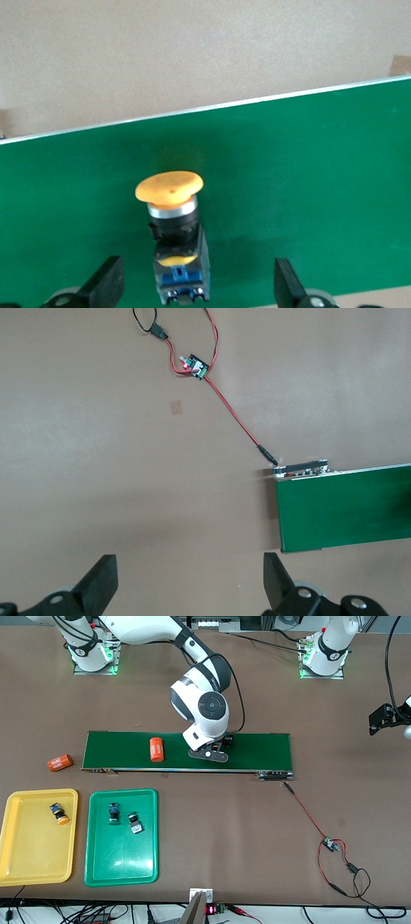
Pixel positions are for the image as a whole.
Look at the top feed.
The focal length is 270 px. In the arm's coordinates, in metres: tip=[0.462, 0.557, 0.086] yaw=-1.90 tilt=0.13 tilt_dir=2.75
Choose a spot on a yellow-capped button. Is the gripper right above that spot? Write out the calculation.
Yellow-capped button: at (175, 229)
Going straight down, the gripper lands at: (201, 266)
Error right in the picture ≈ -0.013 m
Error up in the picture ≈ 0.027 m
Picture right, in the arm's axes = (cos(yaw), sin(yaw)) = (cos(-1.90), sin(-1.90)) = (-0.323, -0.946)
Picture up, in the arm's axes = (-sin(yaw), cos(yaw)) = (0.946, -0.323)
Move = error right * picture right + error up * picture up = -0.013 * (-0.323, -0.946) + 0.027 * (0.946, -0.323) = (0.030, 0.004) m
Target = tip + move = (0.462, 0.557) + (0.030, 0.004) = (0.492, 0.561) m
Length of the move = sqrt(0.030^2 + 0.004^2) = 0.030 m
Lined up (within 0.02 m)? 0.030 >= 0.02, so no
